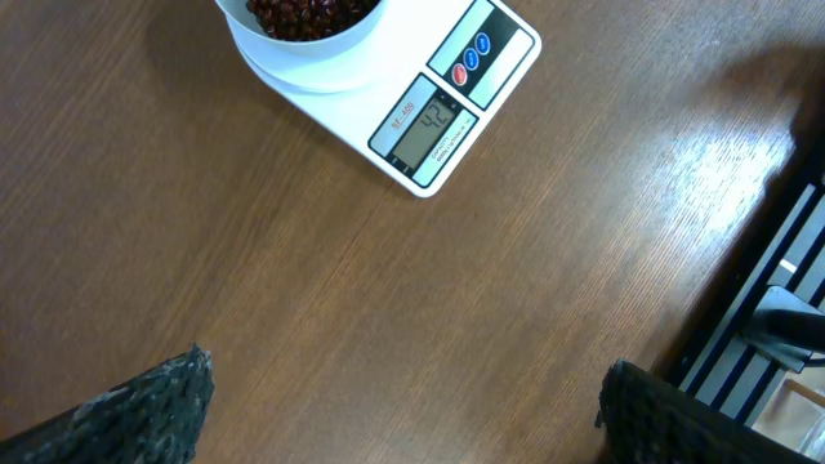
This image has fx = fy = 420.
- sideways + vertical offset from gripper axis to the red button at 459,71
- Go 3.4 cm right and 4.3 cm up.
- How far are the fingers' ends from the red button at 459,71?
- Estimated at 26.6 cm.
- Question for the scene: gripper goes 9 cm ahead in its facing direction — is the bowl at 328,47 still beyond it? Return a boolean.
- true
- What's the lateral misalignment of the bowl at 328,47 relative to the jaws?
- I'd say 5.2 cm left.
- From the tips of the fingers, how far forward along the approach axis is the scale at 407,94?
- I'd say 24.9 cm.
